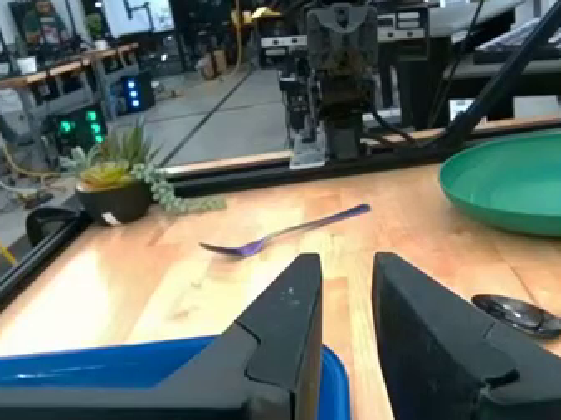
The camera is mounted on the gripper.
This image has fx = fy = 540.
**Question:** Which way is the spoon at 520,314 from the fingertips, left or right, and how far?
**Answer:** right 14.5 cm

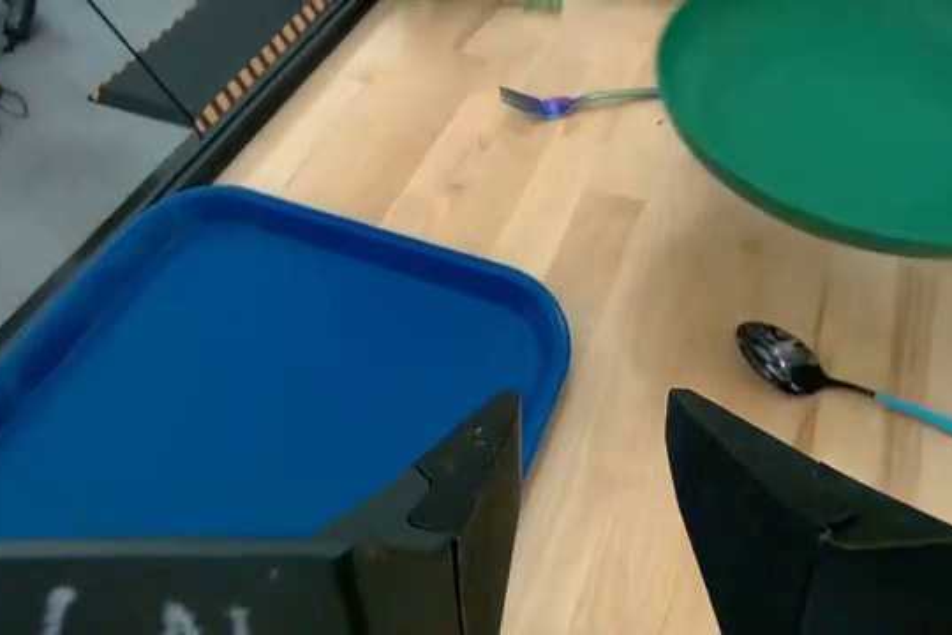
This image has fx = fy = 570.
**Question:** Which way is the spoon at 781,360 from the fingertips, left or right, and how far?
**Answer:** right 13.9 cm

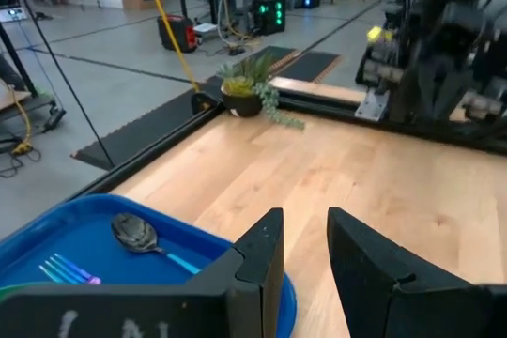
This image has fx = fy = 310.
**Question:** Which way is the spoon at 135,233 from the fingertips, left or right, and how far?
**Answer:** left 18.9 cm

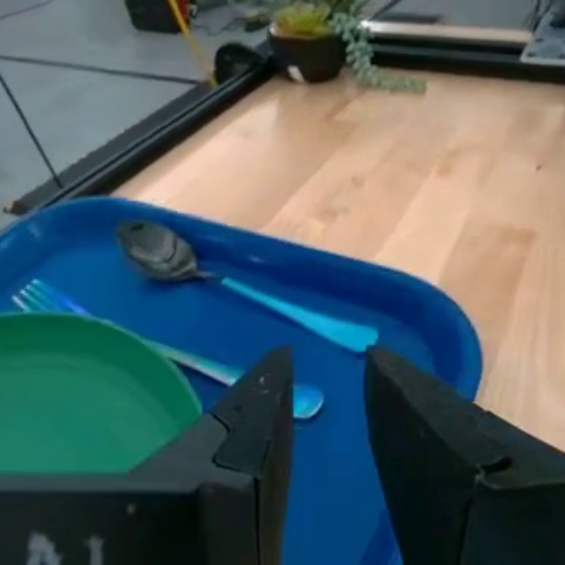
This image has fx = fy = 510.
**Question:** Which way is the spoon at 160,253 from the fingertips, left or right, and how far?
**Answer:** left 9.6 cm

